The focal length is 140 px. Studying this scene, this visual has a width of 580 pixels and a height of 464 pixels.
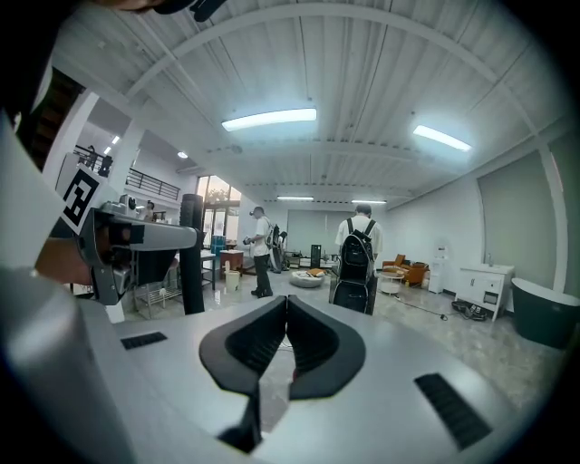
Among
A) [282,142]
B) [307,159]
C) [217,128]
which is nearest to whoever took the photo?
[217,128]

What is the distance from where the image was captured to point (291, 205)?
6.022 metres

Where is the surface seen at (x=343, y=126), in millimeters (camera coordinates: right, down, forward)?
(802, -1554, 1728)

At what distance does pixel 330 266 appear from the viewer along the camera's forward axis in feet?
17.900

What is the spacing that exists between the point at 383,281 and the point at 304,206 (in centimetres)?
420.7

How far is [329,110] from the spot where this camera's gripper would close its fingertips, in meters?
2.201

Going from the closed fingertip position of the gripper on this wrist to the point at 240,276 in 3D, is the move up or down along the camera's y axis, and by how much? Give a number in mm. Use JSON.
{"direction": "down", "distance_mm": 1392}

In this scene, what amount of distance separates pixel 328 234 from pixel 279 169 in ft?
12.169

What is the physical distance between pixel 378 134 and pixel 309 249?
4.901 meters

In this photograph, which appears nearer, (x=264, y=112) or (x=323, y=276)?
(x=264, y=112)

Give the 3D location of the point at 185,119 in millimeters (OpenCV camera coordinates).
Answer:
(-1631, -1689, 1451)

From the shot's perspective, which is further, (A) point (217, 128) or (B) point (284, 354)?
(A) point (217, 128)

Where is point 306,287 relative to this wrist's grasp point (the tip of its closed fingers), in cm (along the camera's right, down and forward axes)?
(41.6, 145.7, 315.5)

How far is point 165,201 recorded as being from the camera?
18.675 ft

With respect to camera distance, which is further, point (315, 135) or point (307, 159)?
point (307, 159)

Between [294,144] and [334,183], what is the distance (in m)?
2.086

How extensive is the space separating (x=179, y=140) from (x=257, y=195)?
3520 mm

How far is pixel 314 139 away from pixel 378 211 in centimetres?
474.1

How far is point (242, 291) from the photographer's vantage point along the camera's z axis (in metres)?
2.719

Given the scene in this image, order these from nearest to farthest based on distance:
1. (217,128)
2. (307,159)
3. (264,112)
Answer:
(264,112) < (217,128) < (307,159)

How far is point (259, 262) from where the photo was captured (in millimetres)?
2397

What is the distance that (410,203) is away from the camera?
3.700 m

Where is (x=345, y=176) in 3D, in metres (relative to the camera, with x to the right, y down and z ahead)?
(1.459, -1.367, 3.338)

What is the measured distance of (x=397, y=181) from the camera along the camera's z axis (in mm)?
3148

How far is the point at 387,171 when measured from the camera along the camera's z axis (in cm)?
278.0

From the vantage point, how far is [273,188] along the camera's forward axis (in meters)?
4.473

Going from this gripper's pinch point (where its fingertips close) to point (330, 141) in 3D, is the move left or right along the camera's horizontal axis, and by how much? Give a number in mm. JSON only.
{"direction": "right", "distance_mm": 704}
